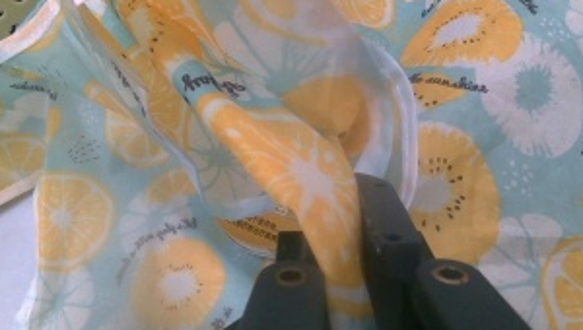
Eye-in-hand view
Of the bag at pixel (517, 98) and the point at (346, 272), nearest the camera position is the point at (346, 272).
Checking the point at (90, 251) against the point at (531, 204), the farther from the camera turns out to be the point at (90, 251).
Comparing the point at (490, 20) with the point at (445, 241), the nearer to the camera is the point at (445, 241).
